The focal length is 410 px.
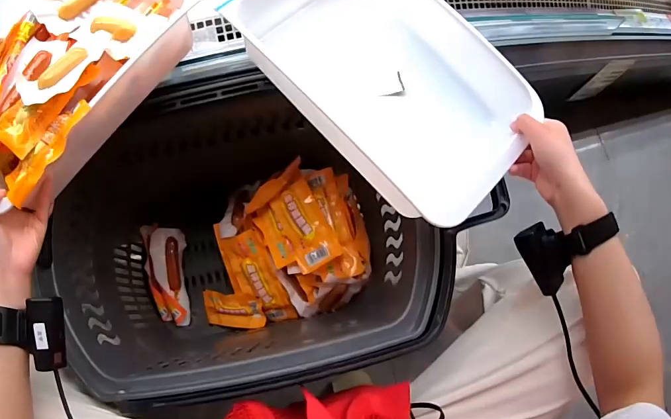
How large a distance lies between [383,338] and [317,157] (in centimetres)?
35.4

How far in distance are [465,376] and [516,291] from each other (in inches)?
5.45

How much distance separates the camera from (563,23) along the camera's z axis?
2.076 feet

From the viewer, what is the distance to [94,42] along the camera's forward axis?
35.4cm

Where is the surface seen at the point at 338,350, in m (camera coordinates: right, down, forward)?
(0.007, 0.156, 0.434)

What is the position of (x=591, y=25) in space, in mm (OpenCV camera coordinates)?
(538, -351, 647)

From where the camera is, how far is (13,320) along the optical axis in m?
0.278

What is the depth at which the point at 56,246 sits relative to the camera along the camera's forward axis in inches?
16.82

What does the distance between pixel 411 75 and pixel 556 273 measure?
11.33 inches

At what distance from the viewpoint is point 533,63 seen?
2.159 ft

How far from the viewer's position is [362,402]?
1.427ft

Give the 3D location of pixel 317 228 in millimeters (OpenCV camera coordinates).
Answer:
(-28, 30, 642)

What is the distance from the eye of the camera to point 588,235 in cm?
33.2

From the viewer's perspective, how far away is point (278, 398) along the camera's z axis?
0.511m

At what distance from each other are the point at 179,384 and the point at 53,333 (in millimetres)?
153

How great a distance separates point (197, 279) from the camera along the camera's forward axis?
0.744 metres
